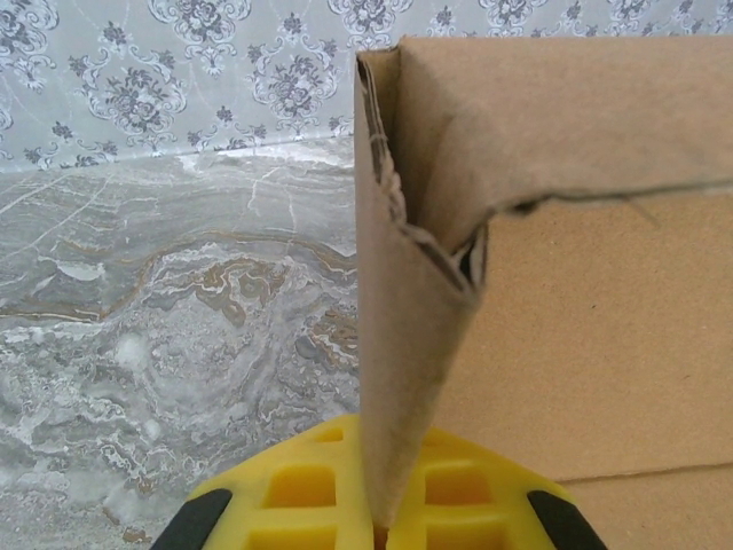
Query: Which is more close to camera, the spot at pixel (x=599, y=18) or the spot at pixel (x=125, y=211)?
Result: The spot at pixel (x=125, y=211).
Query: Ranking the spot at pixel (x=628, y=513) and the spot at pixel (x=160, y=49) by distance from the camera, which comes out farther?
Result: The spot at pixel (x=160, y=49).
Query: How far is the spot at pixel (x=291, y=199) from me, looking through this camera?
Result: 0.319 meters.
Query: How much distance separates the camera from the spot at pixel (x=434, y=26)?
Result: 0.345 meters.
Query: Based on this photo, what's the distance between the spot at pixel (x=291, y=199) and the spot at pixel (x=599, y=18)?
Result: 0.308 meters.
Query: Say the depth of the spot at pixel (x=110, y=169).
Result: 0.326 meters.
Query: Calculate the distance from the spot at pixel (x=110, y=169) to the spot at pixel (x=125, y=211).
Result: 0.049 meters.
